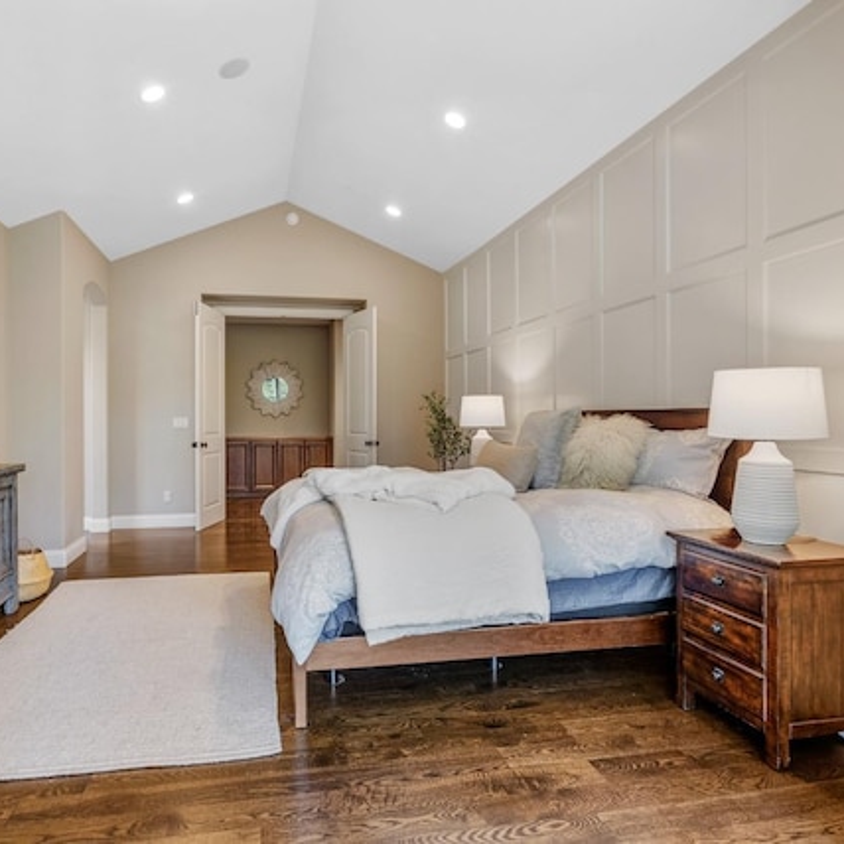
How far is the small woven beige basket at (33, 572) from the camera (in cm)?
375.6
